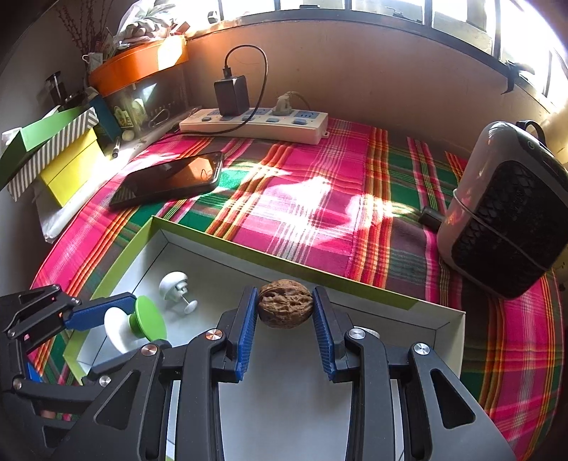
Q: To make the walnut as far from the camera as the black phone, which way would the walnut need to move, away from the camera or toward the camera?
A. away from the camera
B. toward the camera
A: A. away from the camera
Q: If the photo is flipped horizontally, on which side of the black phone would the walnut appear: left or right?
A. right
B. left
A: B. left
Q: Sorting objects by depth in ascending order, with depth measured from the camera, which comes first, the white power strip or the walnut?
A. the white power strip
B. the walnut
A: B. the walnut
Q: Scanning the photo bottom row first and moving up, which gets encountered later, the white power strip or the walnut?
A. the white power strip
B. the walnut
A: A. the white power strip
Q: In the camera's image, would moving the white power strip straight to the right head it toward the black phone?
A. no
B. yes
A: A. no
